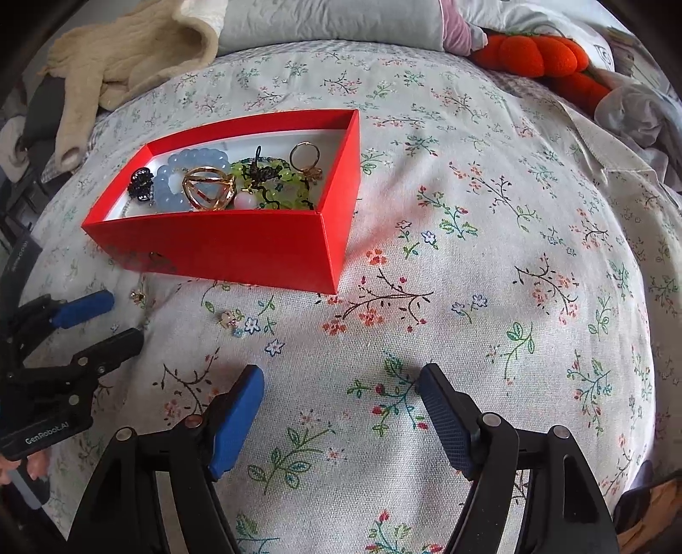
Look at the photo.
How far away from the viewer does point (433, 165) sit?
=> Roughly 18.0 cm.
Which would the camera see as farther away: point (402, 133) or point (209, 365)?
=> Point (402, 133).
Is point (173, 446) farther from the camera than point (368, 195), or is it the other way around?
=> Point (368, 195).
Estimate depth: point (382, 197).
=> Roughly 16.7 cm.
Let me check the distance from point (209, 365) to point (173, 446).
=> Roughly 6.8 cm.
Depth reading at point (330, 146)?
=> Roughly 12.7 cm.
